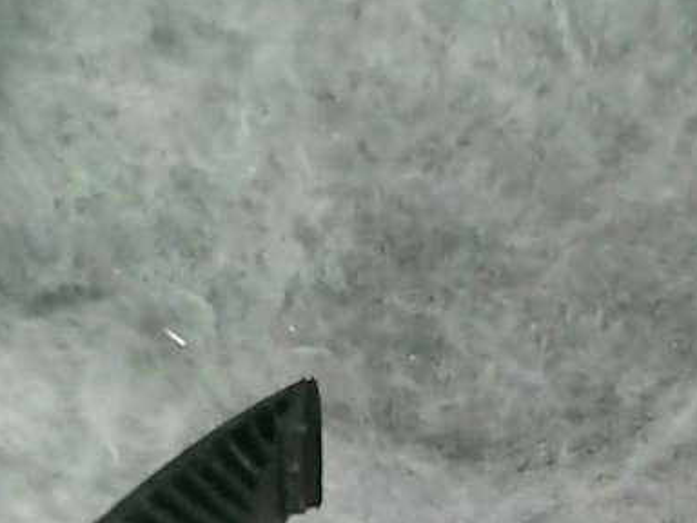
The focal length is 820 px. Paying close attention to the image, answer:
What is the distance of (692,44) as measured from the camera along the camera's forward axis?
0.13 m

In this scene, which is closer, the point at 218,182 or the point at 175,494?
the point at 175,494

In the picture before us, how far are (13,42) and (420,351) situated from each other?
84 mm

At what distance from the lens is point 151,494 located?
4.03 inches

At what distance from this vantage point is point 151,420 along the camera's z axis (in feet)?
0.51

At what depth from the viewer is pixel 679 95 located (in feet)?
0.43

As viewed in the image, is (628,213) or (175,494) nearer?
(175,494)

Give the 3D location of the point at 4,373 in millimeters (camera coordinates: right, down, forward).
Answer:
(-63, 21, 153)

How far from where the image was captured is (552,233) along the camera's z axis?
0.14 meters

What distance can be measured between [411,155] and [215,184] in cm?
3.3

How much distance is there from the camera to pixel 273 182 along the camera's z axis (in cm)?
13.8

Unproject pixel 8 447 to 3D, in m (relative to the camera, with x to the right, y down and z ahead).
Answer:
(-0.065, 0.036, 0.159)

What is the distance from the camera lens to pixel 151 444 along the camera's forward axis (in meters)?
0.16

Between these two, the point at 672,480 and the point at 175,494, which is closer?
the point at 175,494

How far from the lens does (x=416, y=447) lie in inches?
6.05

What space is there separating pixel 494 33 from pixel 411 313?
0.160 feet

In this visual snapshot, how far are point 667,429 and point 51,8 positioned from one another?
0.13 metres

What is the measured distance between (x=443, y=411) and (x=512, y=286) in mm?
27

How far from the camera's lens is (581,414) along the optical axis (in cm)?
14.9

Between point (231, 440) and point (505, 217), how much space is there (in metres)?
0.06

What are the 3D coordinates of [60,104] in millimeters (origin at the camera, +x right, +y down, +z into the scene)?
(-47, -25, 135)
